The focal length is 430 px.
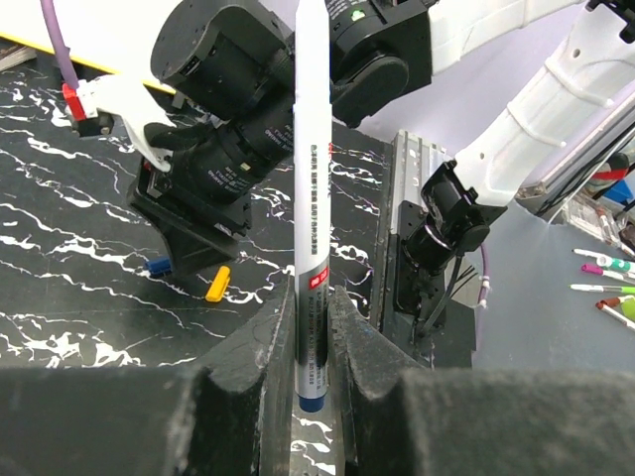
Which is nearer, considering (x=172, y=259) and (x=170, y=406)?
(x=170, y=406)

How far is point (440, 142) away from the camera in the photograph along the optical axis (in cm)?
78.3

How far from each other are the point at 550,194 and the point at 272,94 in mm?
658

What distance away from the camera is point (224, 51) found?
24.2 centimetres

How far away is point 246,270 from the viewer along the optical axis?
0.469 m

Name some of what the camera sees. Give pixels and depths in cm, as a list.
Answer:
- pen (312, 149): 11.1 cm

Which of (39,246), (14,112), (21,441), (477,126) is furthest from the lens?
(477,126)

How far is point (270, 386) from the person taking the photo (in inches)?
2.82

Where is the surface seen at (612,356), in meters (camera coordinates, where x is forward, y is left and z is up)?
(0.607, -0.424, -0.170)

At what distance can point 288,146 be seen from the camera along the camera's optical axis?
30.5 cm

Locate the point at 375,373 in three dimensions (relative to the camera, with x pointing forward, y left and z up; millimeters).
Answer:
(74, -10, -23)

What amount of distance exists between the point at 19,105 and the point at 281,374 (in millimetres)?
561

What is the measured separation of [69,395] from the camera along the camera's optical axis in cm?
3.3

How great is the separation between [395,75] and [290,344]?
208 mm

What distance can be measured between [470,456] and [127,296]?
41.9 centimetres

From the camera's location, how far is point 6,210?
16.13 inches

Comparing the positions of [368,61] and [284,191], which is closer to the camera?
[368,61]

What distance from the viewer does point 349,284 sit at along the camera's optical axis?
511 millimetres
